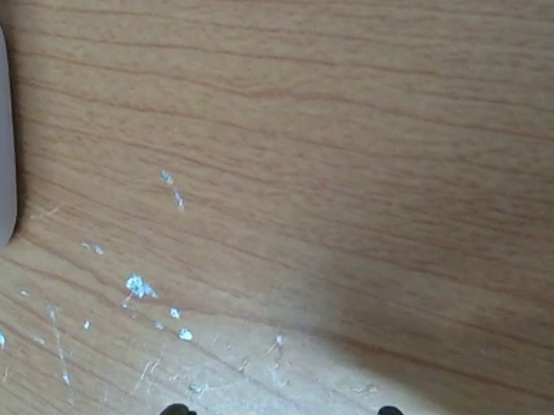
Kindly provide the distance between the point at column 418, row 171 and the point at column 270, row 249.
A. 1.4 inches
B. 0.9 inches

A

how far away is the point at column 213, row 345 from the camera in this shot
A. 0.5 inches
B. 2.3 inches
C. 4.9 inches
D. 1.1 inches

C

how far is it the point at column 213, row 345 to the point at column 290, row 175
A. 1.7 inches
B. 2.7 inches
C. 1.0 inches
D. 4.5 inches

A

